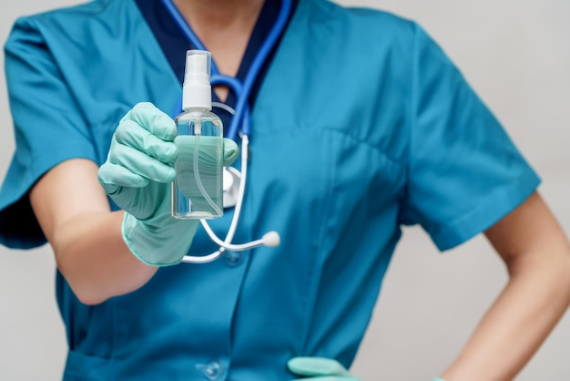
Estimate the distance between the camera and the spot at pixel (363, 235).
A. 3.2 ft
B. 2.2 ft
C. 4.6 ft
C
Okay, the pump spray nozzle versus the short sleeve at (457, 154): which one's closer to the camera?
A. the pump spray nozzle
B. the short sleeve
A
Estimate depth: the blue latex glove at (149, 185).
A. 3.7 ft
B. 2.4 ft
A
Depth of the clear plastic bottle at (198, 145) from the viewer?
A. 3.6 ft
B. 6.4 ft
A
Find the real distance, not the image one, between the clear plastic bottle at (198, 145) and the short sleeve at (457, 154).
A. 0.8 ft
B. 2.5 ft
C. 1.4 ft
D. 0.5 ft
C
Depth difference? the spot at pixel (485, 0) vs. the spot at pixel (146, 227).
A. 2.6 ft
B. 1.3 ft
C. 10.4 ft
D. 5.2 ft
A
